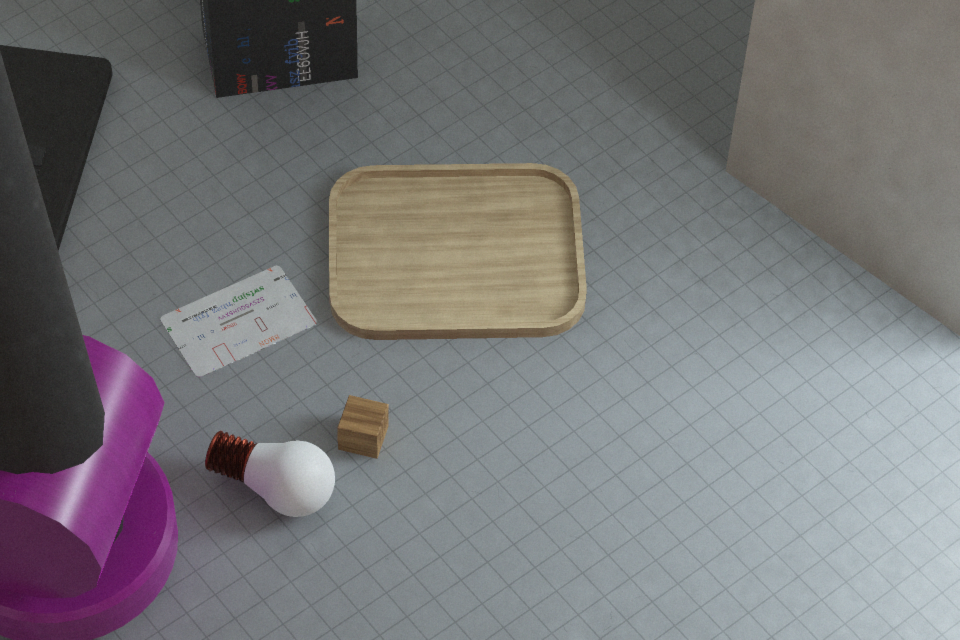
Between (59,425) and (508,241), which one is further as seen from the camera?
(508,241)

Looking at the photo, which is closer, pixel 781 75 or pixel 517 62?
pixel 781 75

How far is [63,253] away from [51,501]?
305 mm

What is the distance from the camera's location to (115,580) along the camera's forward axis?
1.398 meters

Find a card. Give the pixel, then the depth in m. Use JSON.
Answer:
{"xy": [238, 321], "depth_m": 1.549}

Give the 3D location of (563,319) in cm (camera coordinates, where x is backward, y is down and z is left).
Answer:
(-154.6, 0.0, -5.3)

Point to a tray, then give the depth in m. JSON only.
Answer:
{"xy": [456, 251], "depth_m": 1.584}

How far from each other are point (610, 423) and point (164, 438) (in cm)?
27.5

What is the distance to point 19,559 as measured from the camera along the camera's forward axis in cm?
135.2

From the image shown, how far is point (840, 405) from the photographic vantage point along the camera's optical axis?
1526 millimetres

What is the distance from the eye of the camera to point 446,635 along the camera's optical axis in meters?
1.423

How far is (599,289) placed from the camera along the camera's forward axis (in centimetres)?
157.3

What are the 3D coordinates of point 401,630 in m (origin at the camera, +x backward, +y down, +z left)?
(-1.424, 0.181, 0.046)

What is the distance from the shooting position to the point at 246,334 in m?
1.544

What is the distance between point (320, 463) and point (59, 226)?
0.266 m

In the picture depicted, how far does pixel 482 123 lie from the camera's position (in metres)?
1.653

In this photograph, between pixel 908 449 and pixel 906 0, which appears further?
pixel 908 449

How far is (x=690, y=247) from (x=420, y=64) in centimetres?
23.7

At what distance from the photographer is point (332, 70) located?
5.449 feet
